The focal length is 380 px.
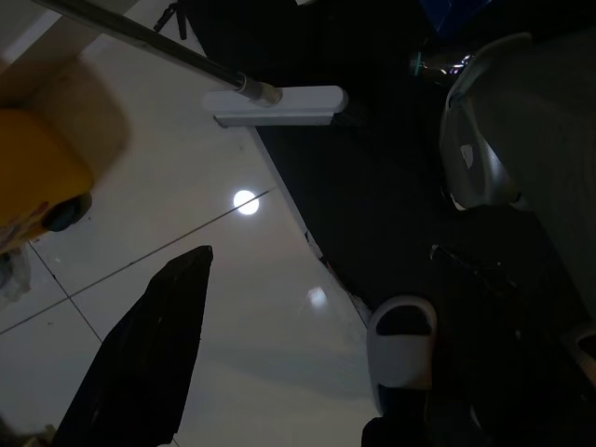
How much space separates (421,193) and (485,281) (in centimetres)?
50.2

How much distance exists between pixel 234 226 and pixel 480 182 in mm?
495

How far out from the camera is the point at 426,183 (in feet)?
1.83

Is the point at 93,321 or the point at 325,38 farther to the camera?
the point at 93,321

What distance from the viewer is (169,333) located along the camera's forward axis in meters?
0.08

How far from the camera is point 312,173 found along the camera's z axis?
0.60 meters

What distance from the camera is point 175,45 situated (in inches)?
11.98

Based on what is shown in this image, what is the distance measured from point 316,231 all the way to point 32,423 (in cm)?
88.1

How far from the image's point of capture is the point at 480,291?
0.09m

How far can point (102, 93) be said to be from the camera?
2.141ft

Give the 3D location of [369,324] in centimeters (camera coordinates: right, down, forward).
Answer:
(11.1, 17.3, 63.5)

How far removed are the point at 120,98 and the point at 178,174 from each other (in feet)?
0.53

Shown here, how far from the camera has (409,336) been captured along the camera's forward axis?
1.926ft

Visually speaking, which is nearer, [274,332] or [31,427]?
[274,332]

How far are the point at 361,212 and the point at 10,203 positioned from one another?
0.53m

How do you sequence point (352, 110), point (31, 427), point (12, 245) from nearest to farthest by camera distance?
point (352, 110), point (12, 245), point (31, 427)

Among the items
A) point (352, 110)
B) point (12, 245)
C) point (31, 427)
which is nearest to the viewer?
point (352, 110)

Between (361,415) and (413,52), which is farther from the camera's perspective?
(361,415)

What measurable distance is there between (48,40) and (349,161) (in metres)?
0.48

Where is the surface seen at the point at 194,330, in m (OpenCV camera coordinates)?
(-0.027, 0.027, 0.094)

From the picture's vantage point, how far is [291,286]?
65.5 centimetres

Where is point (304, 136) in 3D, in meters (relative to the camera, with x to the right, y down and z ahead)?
(0.003, -0.130, 0.585)

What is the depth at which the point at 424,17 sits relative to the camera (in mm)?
501
